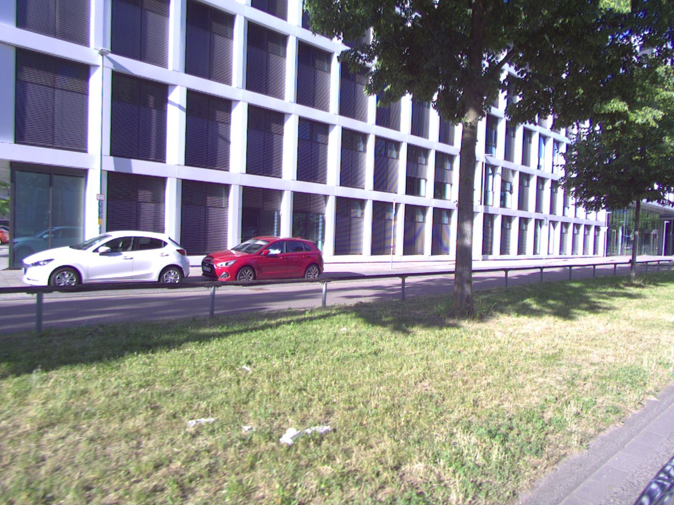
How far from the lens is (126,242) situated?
12706 mm

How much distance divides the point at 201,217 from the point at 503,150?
78.2 ft

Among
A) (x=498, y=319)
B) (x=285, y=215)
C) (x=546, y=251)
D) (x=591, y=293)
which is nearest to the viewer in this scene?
(x=498, y=319)

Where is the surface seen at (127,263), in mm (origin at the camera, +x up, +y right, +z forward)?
(-267, -5464, 11483)

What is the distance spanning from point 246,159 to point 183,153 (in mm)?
2958

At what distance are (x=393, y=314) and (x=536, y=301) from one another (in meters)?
4.59

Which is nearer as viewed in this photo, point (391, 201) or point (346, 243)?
point (346, 243)

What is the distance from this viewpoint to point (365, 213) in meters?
24.0

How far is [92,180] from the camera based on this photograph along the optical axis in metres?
14.9

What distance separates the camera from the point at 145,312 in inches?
343

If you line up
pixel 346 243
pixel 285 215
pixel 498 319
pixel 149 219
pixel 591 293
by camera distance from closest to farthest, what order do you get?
pixel 498 319
pixel 591 293
pixel 149 219
pixel 285 215
pixel 346 243

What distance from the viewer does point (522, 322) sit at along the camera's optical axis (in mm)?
7833

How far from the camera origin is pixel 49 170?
47.0 ft

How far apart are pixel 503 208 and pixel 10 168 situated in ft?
97.6

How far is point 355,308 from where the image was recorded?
9.28 meters

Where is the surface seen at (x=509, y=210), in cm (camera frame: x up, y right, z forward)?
(304, 1287, 3369)

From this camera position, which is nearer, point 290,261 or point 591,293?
point 591,293

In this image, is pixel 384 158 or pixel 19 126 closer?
pixel 19 126

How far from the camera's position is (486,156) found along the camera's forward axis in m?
31.0

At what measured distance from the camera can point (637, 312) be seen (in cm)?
962

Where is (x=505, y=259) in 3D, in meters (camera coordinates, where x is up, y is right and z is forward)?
(-0.51, 12.52, 33.70)

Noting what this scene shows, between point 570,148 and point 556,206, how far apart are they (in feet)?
86.0

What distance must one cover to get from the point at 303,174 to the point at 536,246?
2475 cm
